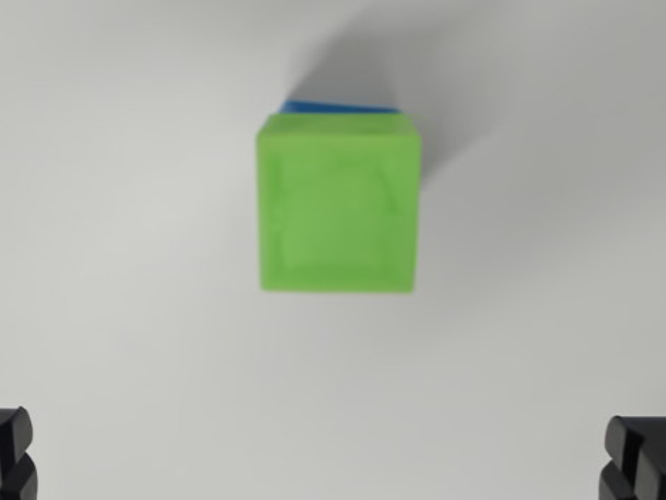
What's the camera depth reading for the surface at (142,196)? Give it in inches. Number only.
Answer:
13.6
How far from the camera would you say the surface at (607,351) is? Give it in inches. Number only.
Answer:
14.5
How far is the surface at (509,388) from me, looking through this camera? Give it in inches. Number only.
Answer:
14.8
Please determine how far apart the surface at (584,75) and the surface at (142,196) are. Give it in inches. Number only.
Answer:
8.4
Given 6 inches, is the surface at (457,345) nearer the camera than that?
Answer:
no
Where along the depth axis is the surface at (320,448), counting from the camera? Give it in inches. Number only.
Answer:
15.3
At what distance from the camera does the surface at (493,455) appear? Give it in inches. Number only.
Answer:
15.3
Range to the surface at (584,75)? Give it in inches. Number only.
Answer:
12.8
